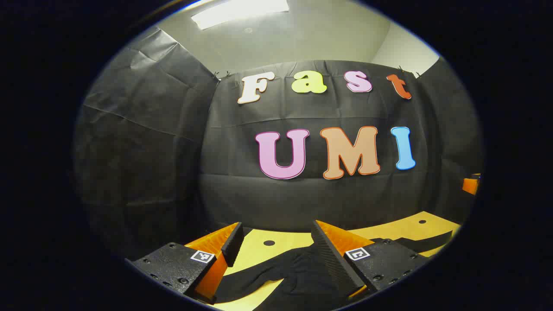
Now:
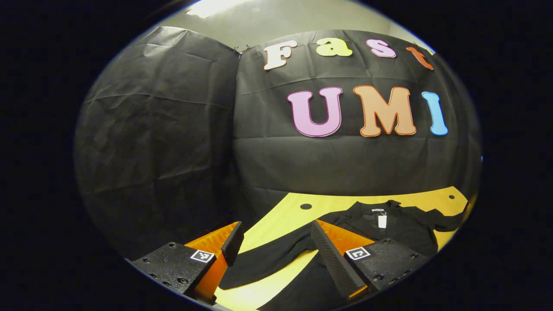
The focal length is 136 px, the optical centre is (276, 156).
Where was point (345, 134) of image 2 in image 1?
[309, 177]
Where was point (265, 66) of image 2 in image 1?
[239, 100]
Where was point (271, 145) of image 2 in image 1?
[235, 184]
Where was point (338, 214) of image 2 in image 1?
[300, 250]
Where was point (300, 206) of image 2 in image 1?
[264, 242]
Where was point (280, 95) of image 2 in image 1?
[248, 133]
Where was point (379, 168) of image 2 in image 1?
[343, 207]
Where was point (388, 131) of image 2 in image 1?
[351, 173]
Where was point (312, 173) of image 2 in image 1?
[275, 213]
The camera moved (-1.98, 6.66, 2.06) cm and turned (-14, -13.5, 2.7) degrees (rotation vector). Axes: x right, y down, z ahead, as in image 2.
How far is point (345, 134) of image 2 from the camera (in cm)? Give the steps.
Same point in image 1: (309, 177)
Lens distortion: too large to triangulate
Estimated depth ~ 60.0 cm
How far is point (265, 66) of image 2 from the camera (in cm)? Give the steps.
Same point in image 1: (239, 100)
Lens distortion: too large to triangulate
Estimated depth ~ 80.3 cm
